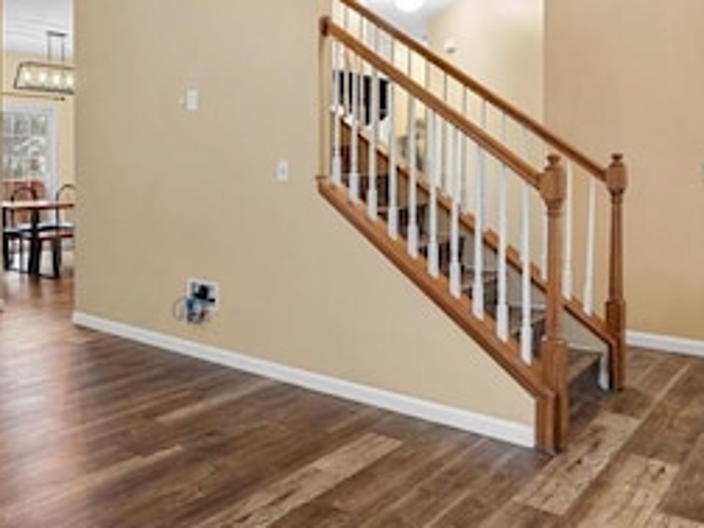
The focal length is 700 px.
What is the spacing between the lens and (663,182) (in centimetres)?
496

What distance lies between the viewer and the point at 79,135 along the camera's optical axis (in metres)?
4.95

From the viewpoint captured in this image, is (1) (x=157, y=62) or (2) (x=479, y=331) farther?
(1) (x=157, y=62)

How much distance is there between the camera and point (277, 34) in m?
3.89

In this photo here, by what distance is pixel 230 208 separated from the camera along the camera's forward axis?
13.9 ft

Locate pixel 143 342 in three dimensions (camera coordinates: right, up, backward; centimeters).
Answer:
(-147, -51, -475)

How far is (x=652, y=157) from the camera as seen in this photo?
4.96 m

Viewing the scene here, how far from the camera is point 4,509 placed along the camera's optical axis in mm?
2483

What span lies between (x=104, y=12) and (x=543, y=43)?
3198mm

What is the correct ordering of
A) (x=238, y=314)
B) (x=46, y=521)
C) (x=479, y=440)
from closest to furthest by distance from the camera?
(x=46, y=521) < (x=479, y=440) < (x=238, y=314)

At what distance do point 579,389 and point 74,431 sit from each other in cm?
264

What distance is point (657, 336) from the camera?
5113mm

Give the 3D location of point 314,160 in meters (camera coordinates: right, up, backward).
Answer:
(-0.24, 0.59, -3.84)

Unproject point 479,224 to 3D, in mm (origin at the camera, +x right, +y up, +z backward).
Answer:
(565, 224, -3558)

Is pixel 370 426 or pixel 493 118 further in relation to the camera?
pixel 493 118

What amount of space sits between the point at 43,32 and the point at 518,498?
7.43 m

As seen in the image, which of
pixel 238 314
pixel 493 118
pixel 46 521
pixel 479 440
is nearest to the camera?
pixel 46 521

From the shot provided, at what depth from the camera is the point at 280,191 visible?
158 inches

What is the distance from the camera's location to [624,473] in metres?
3.20

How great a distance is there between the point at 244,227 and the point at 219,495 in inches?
72.1

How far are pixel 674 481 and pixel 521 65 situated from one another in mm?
3333

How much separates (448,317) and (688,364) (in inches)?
78.9
